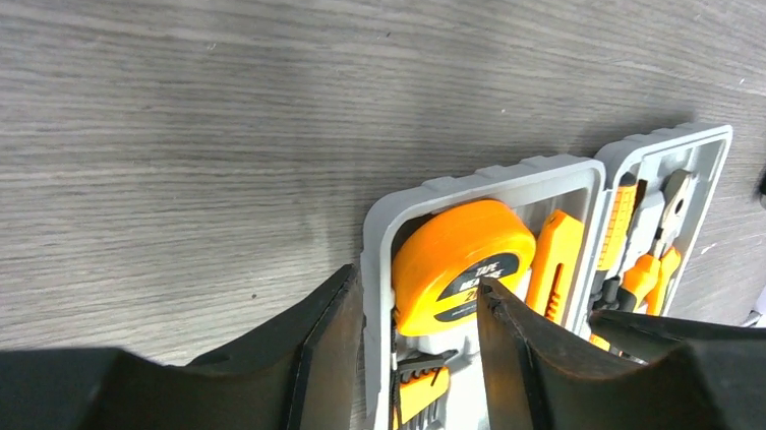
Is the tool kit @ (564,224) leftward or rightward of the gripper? right
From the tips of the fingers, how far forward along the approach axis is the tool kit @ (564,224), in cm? 5.0 cm
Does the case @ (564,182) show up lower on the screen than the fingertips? no
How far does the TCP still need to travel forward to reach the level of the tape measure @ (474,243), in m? 0.013 m
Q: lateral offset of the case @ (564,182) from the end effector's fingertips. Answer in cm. right: 6.3 cm
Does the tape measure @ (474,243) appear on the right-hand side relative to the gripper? yes
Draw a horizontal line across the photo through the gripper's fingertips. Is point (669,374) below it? yes
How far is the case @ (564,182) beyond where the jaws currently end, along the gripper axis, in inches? 2.3 in
